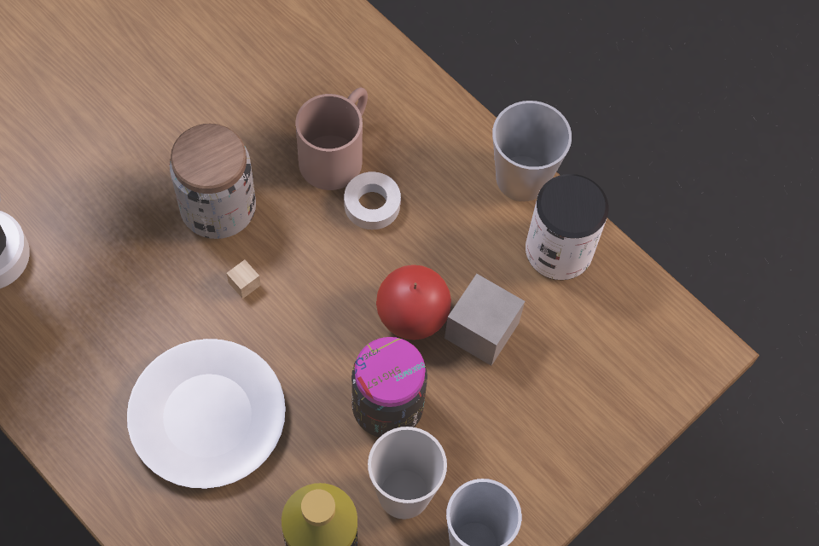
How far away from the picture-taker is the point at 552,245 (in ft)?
4.673

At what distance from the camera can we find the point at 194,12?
5.330ft

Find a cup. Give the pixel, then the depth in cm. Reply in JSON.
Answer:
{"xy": [406, 470], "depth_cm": 139.5}

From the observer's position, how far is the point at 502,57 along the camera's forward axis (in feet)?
7.696

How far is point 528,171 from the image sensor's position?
1447 millimetres

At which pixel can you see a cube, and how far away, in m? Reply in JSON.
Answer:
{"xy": [484, 319], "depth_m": 1.409}

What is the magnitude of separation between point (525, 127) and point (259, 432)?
1.441ft

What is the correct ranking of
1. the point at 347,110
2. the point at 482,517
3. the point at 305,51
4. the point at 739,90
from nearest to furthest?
the point at 482,517
the point at 347,110
the point at 305,51
the point at 739,90

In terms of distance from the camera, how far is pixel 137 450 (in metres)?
1.383

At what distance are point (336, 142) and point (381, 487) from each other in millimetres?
402

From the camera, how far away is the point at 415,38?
2.355 m

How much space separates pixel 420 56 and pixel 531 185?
232 mm

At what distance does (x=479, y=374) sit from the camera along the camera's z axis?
1.446 meters

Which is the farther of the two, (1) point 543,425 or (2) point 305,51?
(2) point 305,51

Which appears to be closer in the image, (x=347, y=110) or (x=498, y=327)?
(x=498, y=327)

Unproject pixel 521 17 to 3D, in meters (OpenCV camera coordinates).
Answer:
(0.193, -0.440, 2.382)

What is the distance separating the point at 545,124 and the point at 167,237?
1.402ft

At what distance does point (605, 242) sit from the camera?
1516 millimetres

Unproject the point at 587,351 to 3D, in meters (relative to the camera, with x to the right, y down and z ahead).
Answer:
(0.188, 0.082, 1.461)
